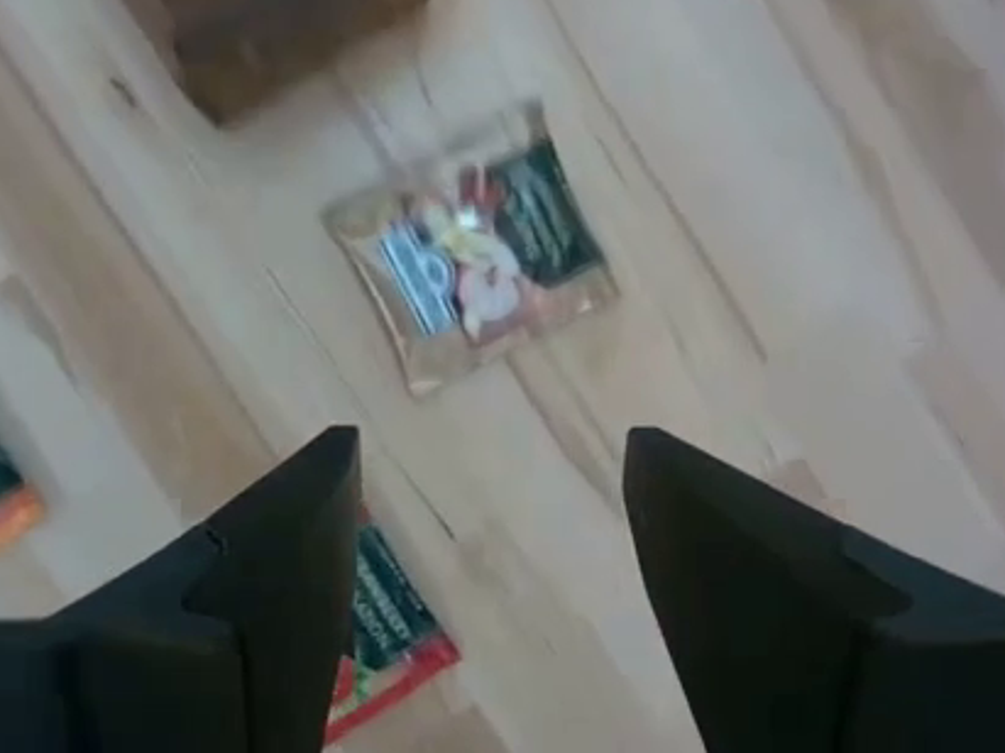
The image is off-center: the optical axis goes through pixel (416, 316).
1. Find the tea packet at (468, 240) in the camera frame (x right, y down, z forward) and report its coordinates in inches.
[0.6, -1.0, 9.9]
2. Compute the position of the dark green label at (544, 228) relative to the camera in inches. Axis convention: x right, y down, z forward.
[1.6, -1.1, 10.0]
